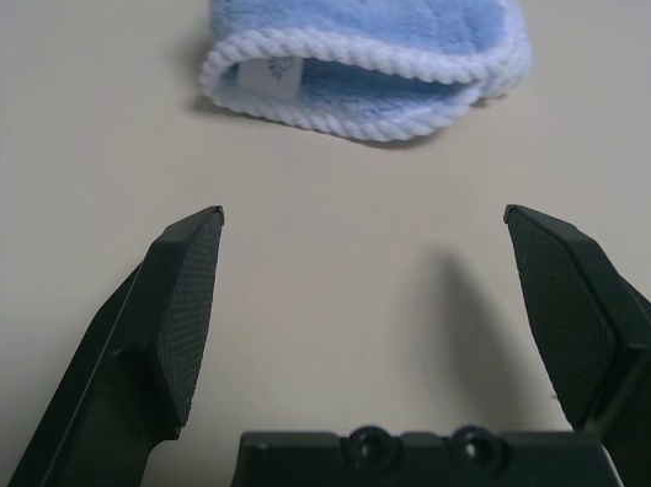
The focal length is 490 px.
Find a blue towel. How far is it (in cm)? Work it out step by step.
Position in the image: (362, 22)
Edge pixels: (209, 11), (527, 35)
Apparent size = √((527 - 209)² + (35 - 11)²) = 319 px
Physical size ≈ 12.2 cm
Depth = focal length × physical size / apparent size = 490 × 12.2 / 319 = 18.7 cm
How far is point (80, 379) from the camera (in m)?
0.072
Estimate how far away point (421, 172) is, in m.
0.195
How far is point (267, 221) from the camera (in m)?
0.174
